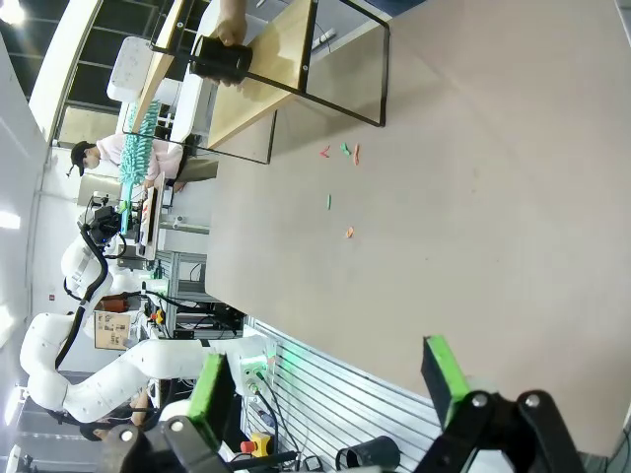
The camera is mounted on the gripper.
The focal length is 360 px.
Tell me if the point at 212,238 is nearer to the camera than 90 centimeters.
no
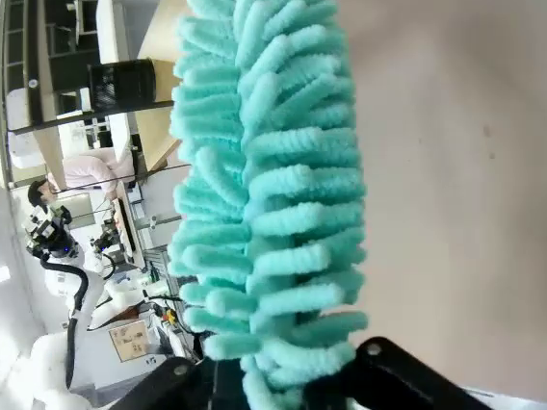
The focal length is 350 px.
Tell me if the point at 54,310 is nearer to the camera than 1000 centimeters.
yes
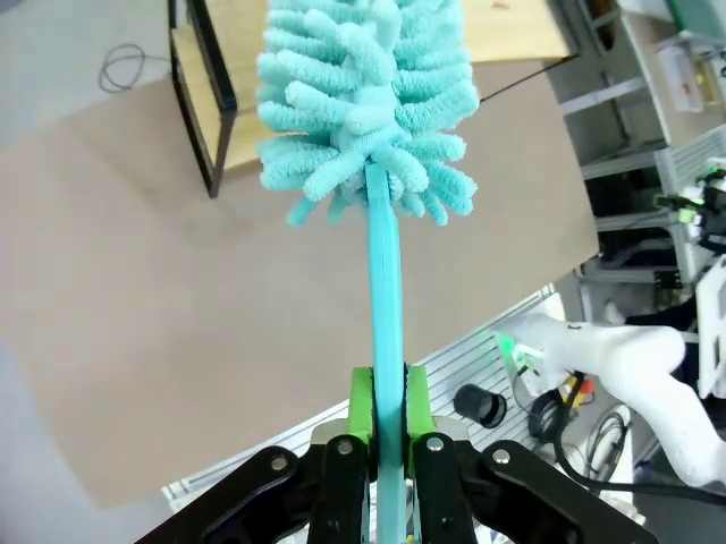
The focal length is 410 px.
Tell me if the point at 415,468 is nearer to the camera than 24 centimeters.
yes
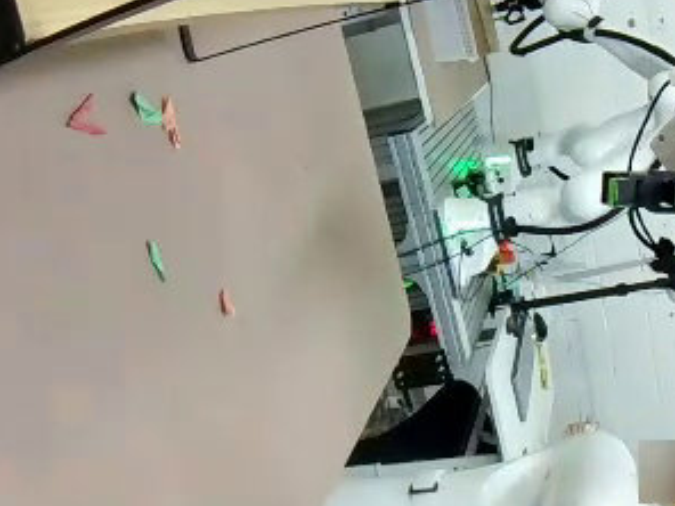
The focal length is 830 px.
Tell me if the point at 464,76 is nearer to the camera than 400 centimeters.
yes
